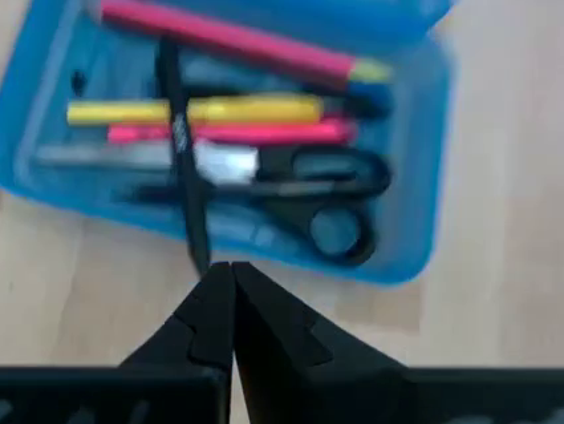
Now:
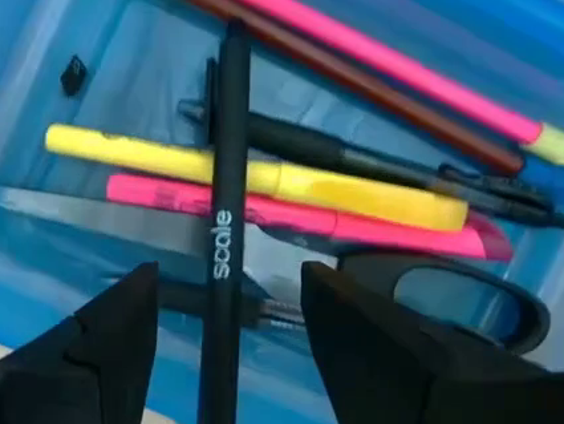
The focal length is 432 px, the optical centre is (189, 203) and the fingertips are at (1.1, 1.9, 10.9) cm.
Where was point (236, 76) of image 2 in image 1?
[170, 59]
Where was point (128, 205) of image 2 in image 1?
[122, 141]
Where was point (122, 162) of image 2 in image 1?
[115, 119]
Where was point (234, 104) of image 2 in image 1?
[172, 73]
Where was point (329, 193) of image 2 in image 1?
[238, 111]
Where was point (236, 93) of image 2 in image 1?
[172, 67]
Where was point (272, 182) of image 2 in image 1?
[204, 110]
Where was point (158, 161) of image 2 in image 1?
[136, 114]
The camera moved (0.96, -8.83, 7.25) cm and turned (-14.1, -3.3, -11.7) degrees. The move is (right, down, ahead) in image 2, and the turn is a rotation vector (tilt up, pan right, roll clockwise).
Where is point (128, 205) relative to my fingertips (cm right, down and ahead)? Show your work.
In image 1: (122, 141)
Lens distortion: small
With the camera's turn undone = (122, 141) rotated by (14.1, 3.3, 11.7) degrees = (169, 17)
Parallax in y = 17 - 205 = -188 px
Pixels from centre = 17 - 203 = -186 px
Depth = (focal length * move down - pixels from centre * move ahead) / parallax = (432 * (-8.83) - (-186) * 7.25) / (-188) = (-3814.56 - (-1348.5)) / (-188) = -2466.06 / (-188) = 13.1 cm
Right of the camera = (x - centre x) * depth / focal length = (128 - 189) * 13.1 / 432 = -1.8 cm
Down from the camera = (y - centre y) * depth / focal length = (205 - 203) * 13.1 / 432 = 0.1 cm
Offset = (right, down, depth) - fingertips = (-1.8, 0.1, 13.1) - (1.1, 1.9, 10.9) = (-2.9, -1.8, 2.2) cm
Is that point where the fingertips would close? no
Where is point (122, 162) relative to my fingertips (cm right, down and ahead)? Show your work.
In image 1: (115, 119)
Lens distortion: small
With the camera's turn undone = (115, 119) rotated by (14.1, 3.3, 11.7) degrees = (166, -10)
Parallax in y = -10 - 162 = -172 px
Pixels from centre = -10 - 203 = -213 px
Depth = (focal length * move down - pixels from centre * move ahead) / parallax = (432 * (-8.83) - (-213) * 7.25) / (-172) = (-3814.56 - (-1544.25)) / (-172) = -2270.31 / (-172) = 13.2 cm
Right of the camera = (x - centre x) * depth / focal length = (122 - 189) * 13.2 / 432 = -2.0 cm
Down from the camera = (y - centre y) * depth / focal length = (162 - 203) * 13.2 / 432 = -1.3 cm
Offset = (right, down, depth) - fingertips = (-2.0, -1.3, 13.2) - (1.1, 1.9, 10.9) = (-3.1, -3.2, 2.3) cm
Is that point where the fingertips would close? no
